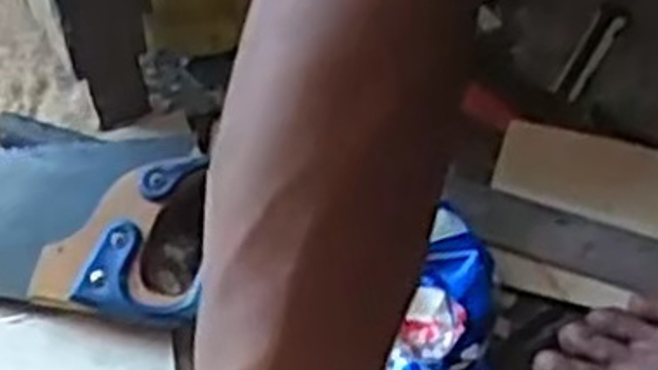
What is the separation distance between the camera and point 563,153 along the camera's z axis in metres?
0.77

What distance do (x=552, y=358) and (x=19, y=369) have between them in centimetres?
30.3

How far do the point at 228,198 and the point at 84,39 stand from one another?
1.323 feet

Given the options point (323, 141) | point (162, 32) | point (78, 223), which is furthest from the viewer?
point (162, 32)

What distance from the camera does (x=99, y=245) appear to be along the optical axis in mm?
709

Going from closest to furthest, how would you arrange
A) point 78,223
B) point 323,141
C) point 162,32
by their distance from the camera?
point 323,141 < point 78,223 < point 162,32

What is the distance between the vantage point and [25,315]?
2.343 ft

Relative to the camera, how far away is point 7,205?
0.73 metres

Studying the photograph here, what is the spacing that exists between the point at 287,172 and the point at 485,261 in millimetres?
386

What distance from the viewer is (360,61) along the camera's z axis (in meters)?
0.36

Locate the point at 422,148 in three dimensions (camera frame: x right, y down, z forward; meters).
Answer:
(0.028, -0.011, 0.378)

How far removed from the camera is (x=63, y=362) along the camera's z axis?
698 mm

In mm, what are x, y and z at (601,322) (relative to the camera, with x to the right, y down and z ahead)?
(154, 78, 712)

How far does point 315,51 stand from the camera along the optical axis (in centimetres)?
35.9

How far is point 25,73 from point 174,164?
0.18 metres

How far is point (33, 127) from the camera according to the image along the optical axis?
77.0 centimetres

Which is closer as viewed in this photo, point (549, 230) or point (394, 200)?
point (394, 200)

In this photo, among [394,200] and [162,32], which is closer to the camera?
[394,200]

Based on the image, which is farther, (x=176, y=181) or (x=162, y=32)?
(x=162, y=32)

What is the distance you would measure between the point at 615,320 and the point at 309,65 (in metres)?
0.41

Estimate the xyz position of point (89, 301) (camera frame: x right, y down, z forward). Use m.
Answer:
(-0.138, 0.067, 0.699)

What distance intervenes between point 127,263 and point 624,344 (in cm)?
28.4

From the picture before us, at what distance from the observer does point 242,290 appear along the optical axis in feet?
1.22
